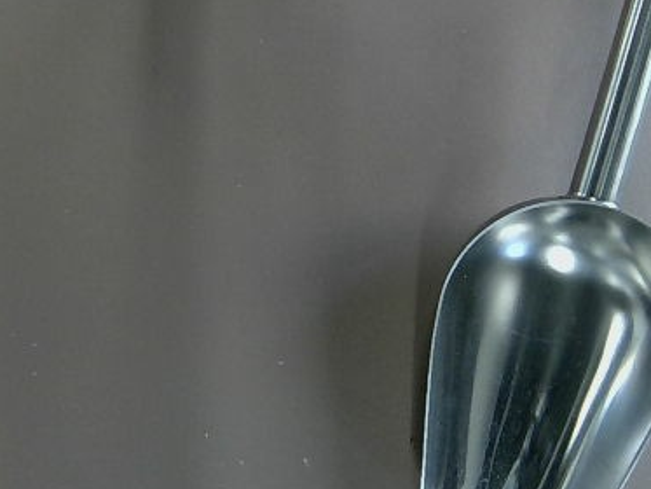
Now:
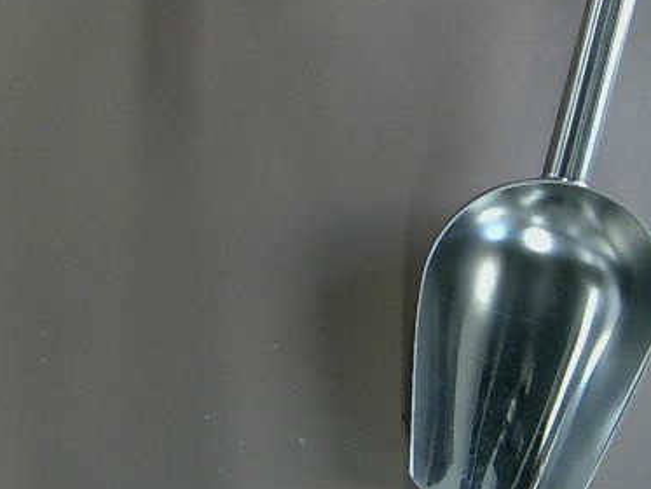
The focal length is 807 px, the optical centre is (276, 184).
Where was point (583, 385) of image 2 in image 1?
[604, 411]
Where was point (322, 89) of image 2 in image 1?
[335, 92]
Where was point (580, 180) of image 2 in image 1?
[609, 201]
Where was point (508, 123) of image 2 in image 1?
[531, 132]
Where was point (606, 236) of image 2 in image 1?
[633, 258]
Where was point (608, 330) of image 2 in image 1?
[631, 356]
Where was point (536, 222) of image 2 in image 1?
[560, 241]
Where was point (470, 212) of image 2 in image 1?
[492, 230]
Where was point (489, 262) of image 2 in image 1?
[509, 281]
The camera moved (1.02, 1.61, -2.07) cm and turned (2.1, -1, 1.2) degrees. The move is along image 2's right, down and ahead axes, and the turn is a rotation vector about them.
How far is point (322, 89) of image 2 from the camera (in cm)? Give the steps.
In image 1: (335, 92)
Lens distortion: small
Without the rotation = (335, 92) rotated by (-2.1, 1, -1.2) degrees = (347, 120)
Disparity in y = 120 - 89 = 31 px
Pixels from centre = 120 - 184 = -64 px
Depth = (focal length × move down - pixels from centre × move ahead) / disparity = (807 × 1.61 - (-64) × (-2.07)) / 31 = (1299.27 - 132.48) / 31 = 1166.79 / 31 = 37.6 cm
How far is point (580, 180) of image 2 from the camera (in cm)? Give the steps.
In image 1: (609, 201)
Lens distortion: small
Without the rotation = (609, 201) rotated by (-2.1, 1, -1.2) degrees = (627, 224)
Disparity in x = 627 - 580 = 47 px
Pixels from centre = 627 - 276 = 351 px
Depth = (focal length × move right - pixels from centre × move ahead) / disparity = (807 × 1.02 - 351 × (-2.07)) / 47 = (823.14 - (-726.57)) / 47 = 1549.71 / 47 = 33.0 cm
